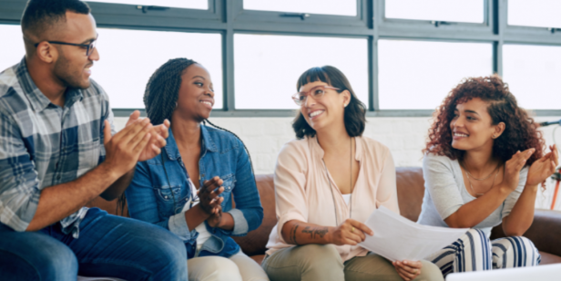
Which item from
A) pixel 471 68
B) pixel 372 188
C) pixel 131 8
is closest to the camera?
pixel 372 188

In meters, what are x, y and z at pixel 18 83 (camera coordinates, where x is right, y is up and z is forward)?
(-0.74, 0.16, 1.36)

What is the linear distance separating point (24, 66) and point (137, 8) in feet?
5.14

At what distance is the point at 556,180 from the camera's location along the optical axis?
329 cm

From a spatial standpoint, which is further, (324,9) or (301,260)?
(324,9)

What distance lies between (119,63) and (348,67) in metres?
1.50

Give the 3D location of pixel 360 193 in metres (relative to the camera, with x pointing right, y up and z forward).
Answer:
(0.31, -0.21, 1.83)

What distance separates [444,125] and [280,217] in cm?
85

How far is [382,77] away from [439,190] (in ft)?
5.35

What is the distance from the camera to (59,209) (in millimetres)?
1247

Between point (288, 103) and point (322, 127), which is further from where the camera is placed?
point (288, 103)

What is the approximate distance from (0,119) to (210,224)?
28.6 inches

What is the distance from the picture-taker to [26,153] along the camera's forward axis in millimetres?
1276

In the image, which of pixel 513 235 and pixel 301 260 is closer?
pixel 301 260

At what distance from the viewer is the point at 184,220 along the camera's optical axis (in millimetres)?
1649

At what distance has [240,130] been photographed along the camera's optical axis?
294cm

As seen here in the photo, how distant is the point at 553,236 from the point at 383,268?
1.01 meters

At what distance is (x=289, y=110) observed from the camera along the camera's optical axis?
313 cm

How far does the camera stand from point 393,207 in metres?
1.84

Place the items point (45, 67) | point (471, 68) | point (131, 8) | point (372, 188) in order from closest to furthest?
point (45, 67)
point (372, 188)
point (131, 8)
point (471, 68)

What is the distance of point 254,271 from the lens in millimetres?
1672

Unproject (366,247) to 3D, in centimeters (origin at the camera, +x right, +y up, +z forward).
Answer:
(29, -37, 163)

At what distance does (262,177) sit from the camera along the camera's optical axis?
2.37 meters
